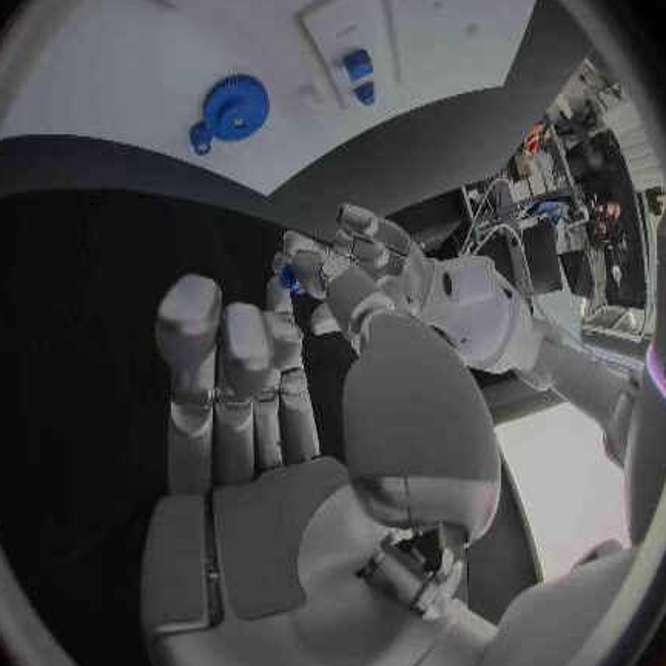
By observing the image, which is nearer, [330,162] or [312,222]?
[330,162]

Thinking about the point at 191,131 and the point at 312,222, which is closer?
the point at 191,131

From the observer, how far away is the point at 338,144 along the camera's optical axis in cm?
24.6

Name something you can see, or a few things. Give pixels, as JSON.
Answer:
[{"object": "blue gear", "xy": [232, 105]}]

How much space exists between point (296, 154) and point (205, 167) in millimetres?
119

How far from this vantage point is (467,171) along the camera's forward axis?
1.383ft

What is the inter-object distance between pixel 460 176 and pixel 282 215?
18.50 inches

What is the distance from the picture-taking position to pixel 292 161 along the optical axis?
25.0 centimetres

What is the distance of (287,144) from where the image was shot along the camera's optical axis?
214mm

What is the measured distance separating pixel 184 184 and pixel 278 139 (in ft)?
0.410

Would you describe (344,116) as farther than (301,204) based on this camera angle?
No

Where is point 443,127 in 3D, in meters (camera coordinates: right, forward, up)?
(0.182, 0.250, 0.266)

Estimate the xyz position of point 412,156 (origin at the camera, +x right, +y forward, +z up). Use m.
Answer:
(0.153, 0.328, 0.267)

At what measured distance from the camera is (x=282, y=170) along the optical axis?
26.0 cm

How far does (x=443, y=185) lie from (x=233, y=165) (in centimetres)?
54.0

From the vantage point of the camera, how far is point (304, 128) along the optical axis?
0.199 meters

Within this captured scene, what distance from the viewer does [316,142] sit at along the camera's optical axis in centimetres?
23.1

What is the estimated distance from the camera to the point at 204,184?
0.214 m
